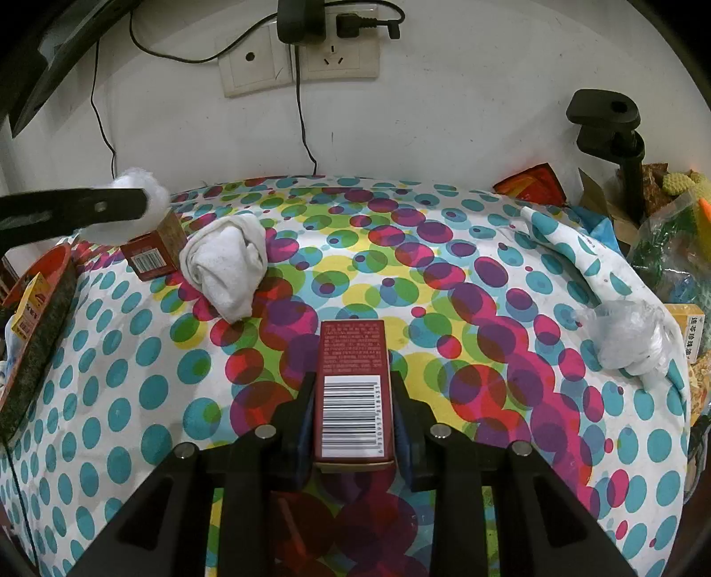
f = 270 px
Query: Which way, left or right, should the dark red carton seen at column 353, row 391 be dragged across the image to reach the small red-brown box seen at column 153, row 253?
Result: Left.
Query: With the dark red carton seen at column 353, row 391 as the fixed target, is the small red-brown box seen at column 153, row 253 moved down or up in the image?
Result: Down.
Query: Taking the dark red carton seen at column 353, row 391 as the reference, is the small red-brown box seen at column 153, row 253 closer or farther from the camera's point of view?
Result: Farther.
